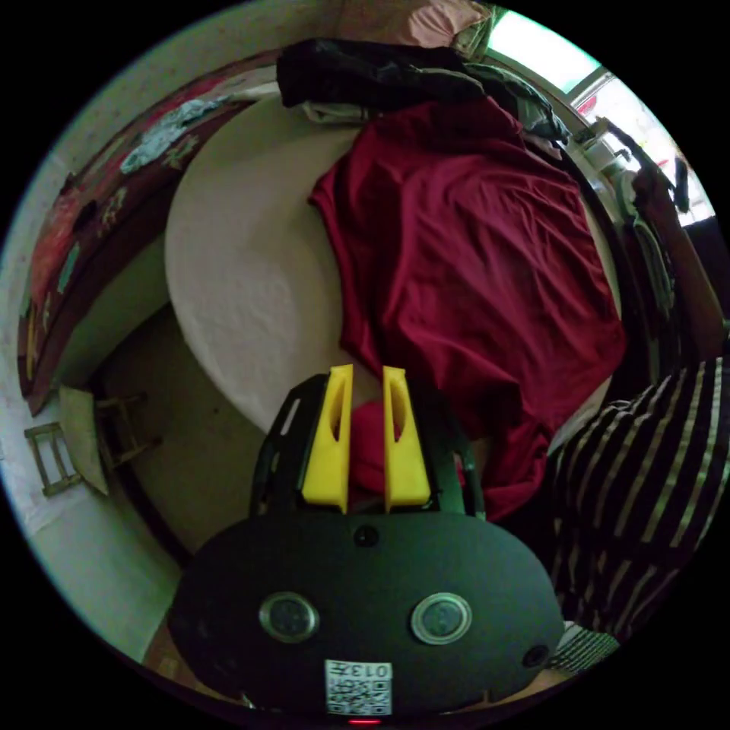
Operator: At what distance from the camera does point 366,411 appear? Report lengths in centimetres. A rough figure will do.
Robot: 19 centimetres
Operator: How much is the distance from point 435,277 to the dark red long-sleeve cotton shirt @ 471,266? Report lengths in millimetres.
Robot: 53 millimetres
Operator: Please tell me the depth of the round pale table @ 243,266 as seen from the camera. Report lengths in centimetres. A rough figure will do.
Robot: 18 centimetres
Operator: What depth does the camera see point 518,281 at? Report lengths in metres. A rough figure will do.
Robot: 0.21 metres
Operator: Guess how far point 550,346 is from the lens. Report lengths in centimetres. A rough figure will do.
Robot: 22 centimetres
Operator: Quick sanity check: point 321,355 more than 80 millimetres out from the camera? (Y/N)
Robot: Y
